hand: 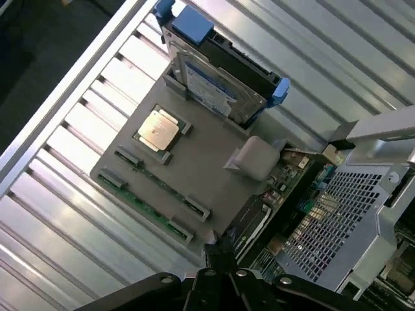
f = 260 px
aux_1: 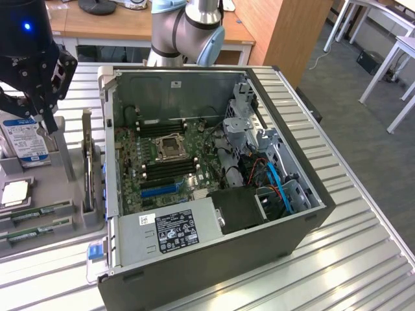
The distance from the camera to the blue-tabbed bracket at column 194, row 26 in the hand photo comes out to 7.6 inches.
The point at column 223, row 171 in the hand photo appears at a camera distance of 13.5 inches.
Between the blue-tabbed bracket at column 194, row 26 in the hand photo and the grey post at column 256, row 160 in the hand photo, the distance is 4.5 inches.
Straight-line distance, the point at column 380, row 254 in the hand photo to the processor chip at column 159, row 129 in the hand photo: 10.2 inches.
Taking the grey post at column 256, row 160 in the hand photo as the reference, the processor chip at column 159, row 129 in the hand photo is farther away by 4.8 inches.
